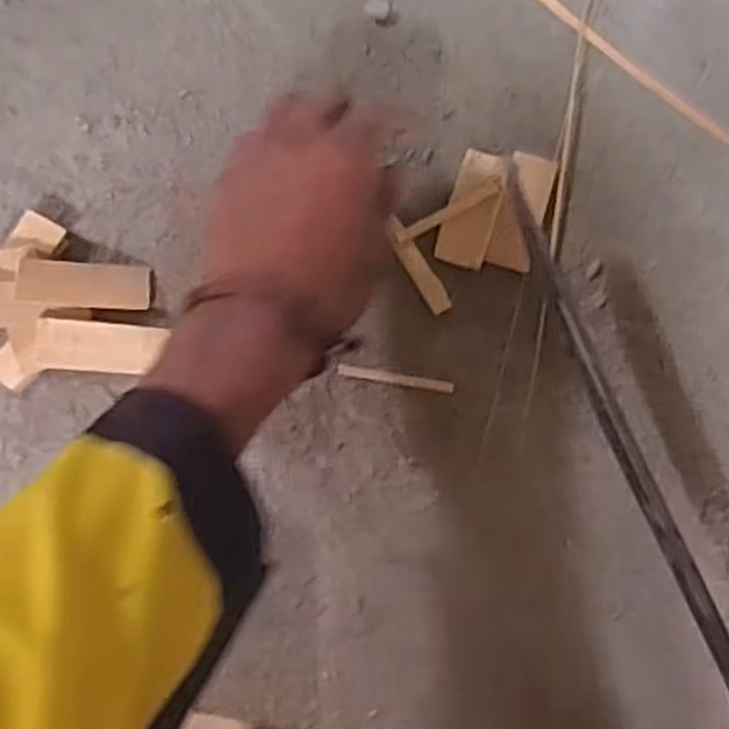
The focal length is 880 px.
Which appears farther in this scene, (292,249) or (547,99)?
(547,99)

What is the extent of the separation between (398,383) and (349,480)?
0.058 meters

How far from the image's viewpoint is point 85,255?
483 mm

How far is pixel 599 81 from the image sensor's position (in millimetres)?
489

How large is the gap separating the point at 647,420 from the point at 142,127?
320 mm

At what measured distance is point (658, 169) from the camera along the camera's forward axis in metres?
0.487

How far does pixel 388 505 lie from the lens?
0.475 meters

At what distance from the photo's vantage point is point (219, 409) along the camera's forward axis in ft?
1.035

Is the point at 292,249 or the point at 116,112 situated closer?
the point at 292,249

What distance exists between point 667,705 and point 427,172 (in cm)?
30.8

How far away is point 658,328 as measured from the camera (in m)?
0.481

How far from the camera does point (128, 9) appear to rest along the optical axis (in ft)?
1.633

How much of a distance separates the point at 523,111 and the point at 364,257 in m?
0.181

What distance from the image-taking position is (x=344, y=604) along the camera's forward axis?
1.545 feet

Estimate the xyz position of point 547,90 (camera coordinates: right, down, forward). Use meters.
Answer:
(0.105, -0.158, 0.493)

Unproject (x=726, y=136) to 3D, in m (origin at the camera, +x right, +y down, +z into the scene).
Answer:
(0.209, -0.132, 0.486)

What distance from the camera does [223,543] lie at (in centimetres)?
31.4

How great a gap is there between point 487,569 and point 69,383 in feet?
0.786

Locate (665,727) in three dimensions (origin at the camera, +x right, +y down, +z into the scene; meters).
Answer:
(0.154, 0.185, 0.449)

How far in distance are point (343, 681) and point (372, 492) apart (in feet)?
0.316
